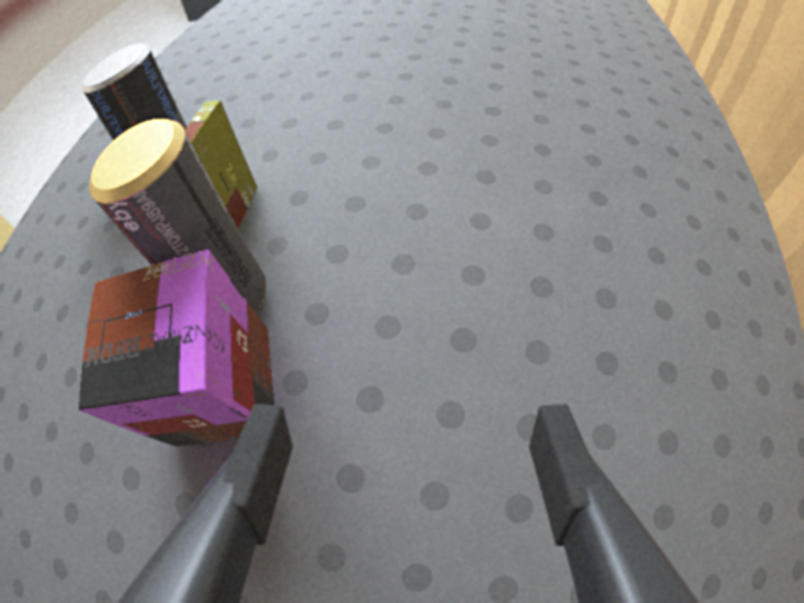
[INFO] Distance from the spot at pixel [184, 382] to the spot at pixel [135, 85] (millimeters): 289
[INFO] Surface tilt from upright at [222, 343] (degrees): 0
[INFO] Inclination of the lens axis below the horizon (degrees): 62
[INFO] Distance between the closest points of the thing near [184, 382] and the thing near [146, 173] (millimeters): 5
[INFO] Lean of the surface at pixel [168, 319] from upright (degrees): 90
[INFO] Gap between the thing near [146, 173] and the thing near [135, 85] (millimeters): 166
